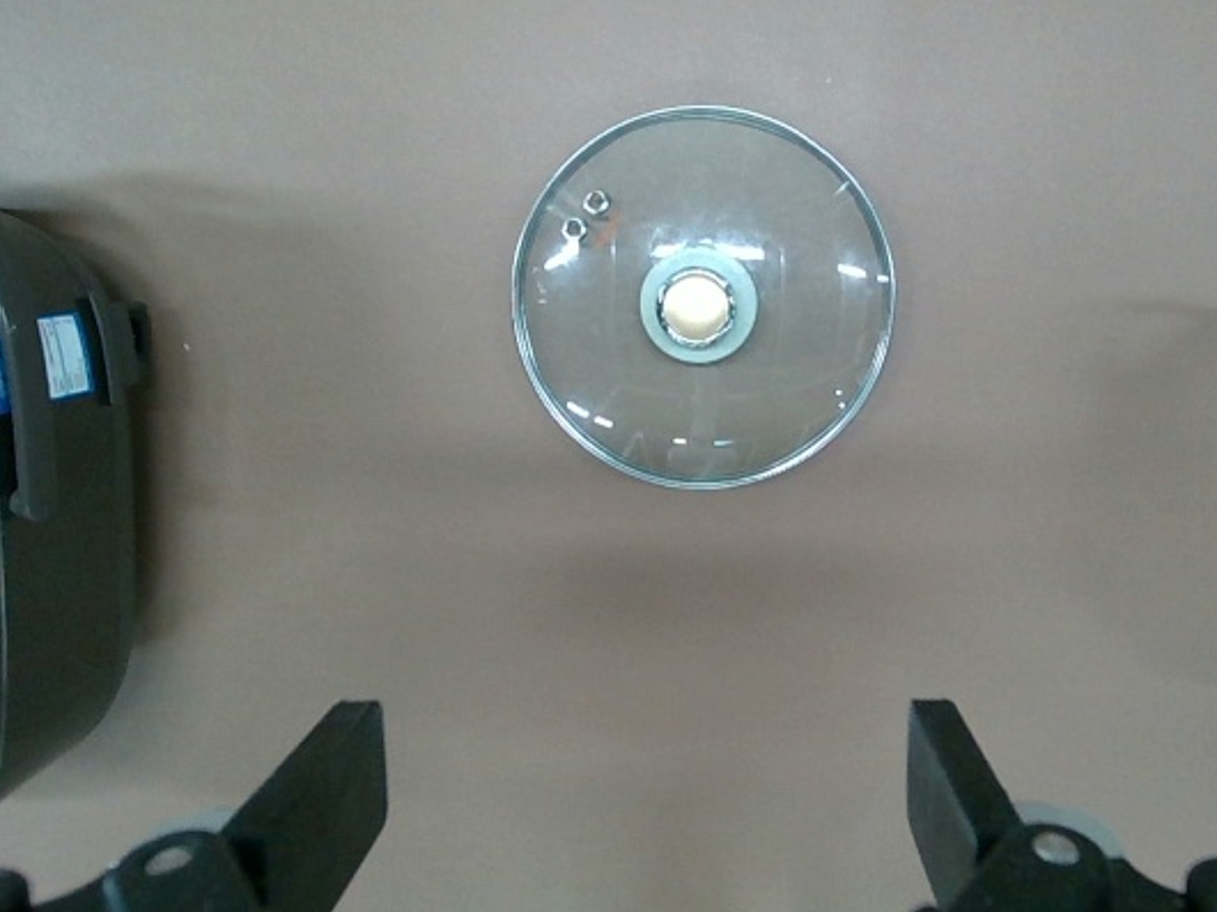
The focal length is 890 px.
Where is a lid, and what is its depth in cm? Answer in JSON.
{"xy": [703, 299], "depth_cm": 50.5}
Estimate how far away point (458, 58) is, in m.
0.546
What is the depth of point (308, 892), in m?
0.123
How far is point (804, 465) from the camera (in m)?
0.576
